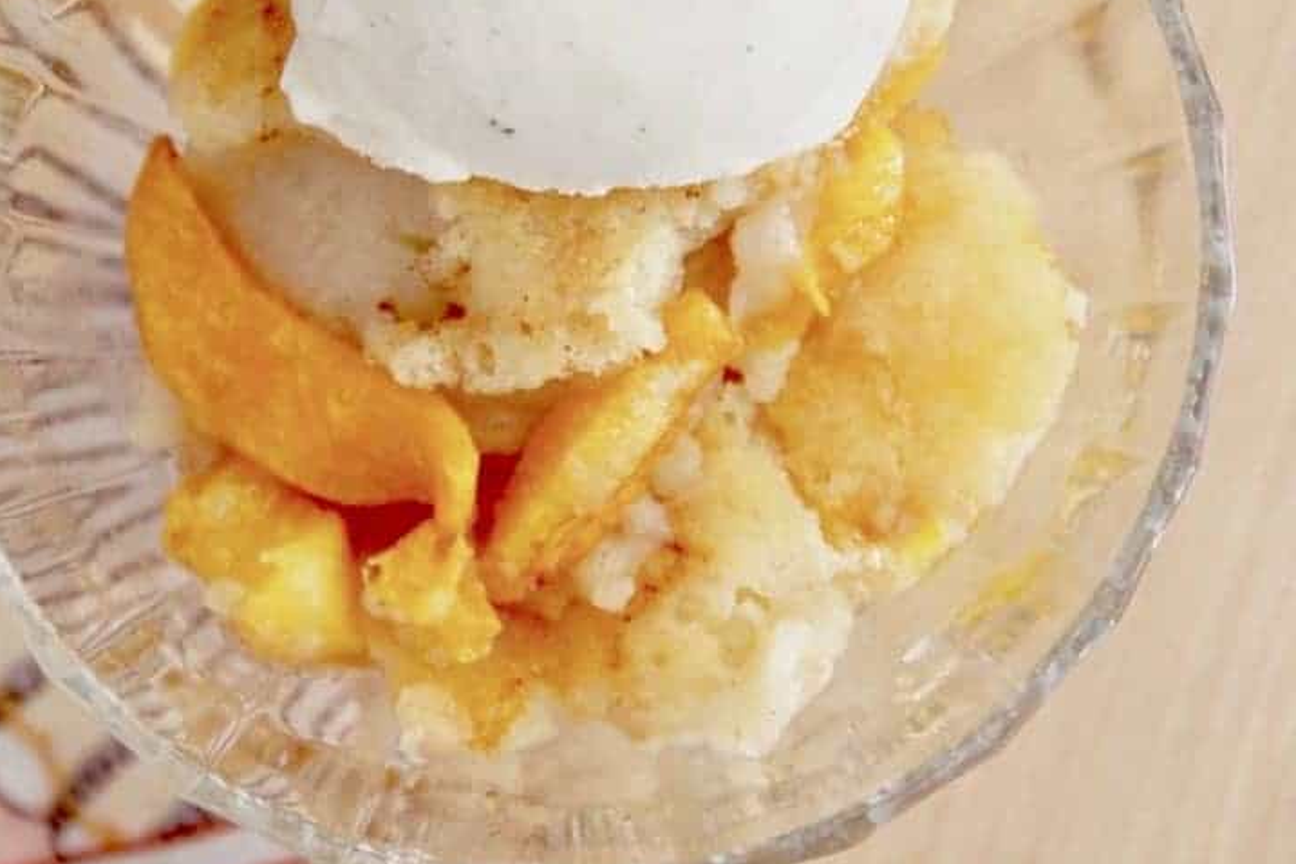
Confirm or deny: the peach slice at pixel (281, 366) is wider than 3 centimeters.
no

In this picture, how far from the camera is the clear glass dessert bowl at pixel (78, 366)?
About 35.0 centimeters.

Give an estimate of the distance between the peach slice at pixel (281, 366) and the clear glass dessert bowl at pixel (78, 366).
Close to 3.6 centimeters.

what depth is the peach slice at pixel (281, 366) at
32.3 centimeters.

